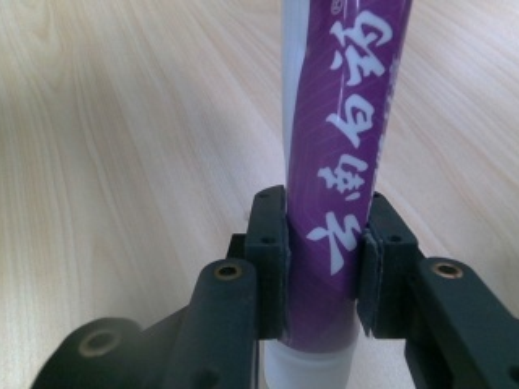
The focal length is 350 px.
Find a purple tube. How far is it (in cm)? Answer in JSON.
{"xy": [356, 28], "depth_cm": 6.7}
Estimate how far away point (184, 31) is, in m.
0.293
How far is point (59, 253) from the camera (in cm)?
18.6
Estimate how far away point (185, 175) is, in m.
0.210
